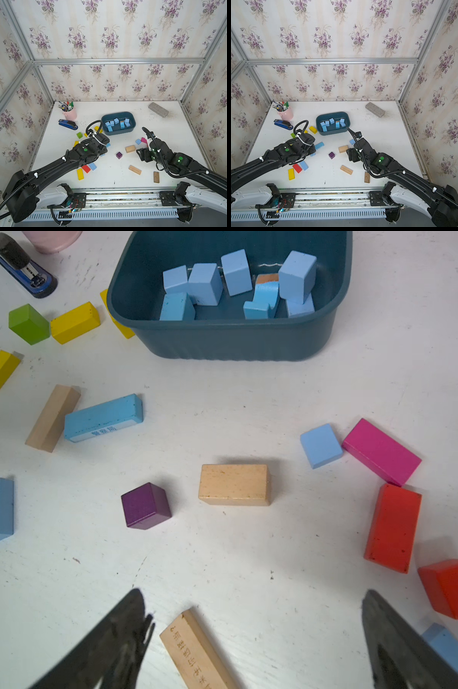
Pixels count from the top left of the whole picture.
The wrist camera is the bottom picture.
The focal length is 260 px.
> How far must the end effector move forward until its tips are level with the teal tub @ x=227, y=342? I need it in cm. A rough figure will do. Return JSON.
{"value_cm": 22}
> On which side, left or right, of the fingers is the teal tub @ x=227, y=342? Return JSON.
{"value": "left"}
